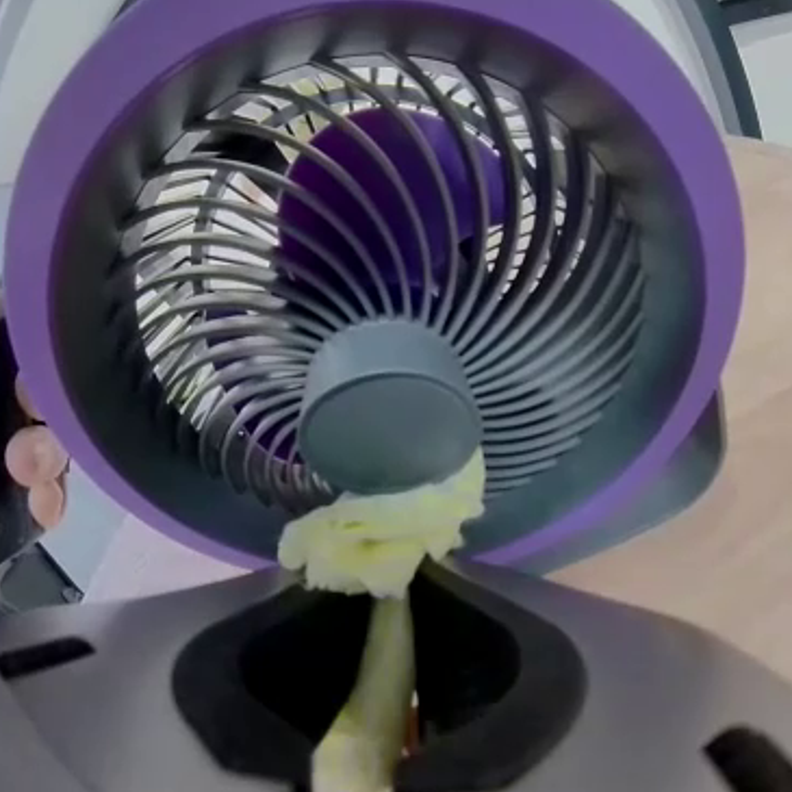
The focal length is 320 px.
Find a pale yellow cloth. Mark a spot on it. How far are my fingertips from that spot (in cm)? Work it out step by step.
Where the fingertips would meet: pixel (371, 544), depth ≈ 10.7 cm
Pale yellow cloth: pixel (367, 543), depth ≈ 7.9 cm
Forward = object depth − fingertip depth = 7.9 − 10.7 = -2.8 cm
Right of the fingertips ≈ 0.1 cm
Down from the fingertips ≈ -1.4 cm
Total distance = √(forward² + right² + down²) = √((-2.8)² + 0.1² + (-1.4)²) = 3.1 cm
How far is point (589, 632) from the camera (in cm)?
4.2
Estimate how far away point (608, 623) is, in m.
0.043
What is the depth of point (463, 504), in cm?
8.4
